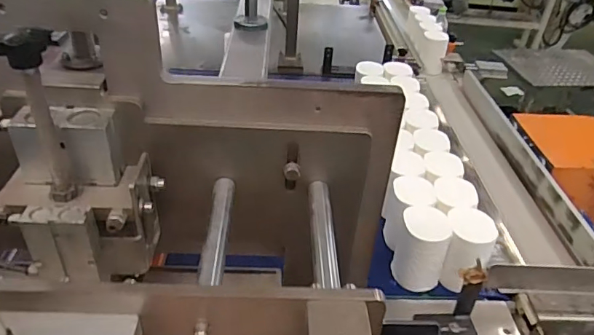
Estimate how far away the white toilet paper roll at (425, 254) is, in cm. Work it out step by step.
Endpoints: (431, 206), (410, 291)
Physical size ≈ 16.1 cm
Size in pixels = √((431 - 410)² + (291 - 206)²) = 88 px
Focal length ≈ 470 px
Depth = focal length · physical size / size in pixels = 470 · 16.1 / 88 = 86.0 cm
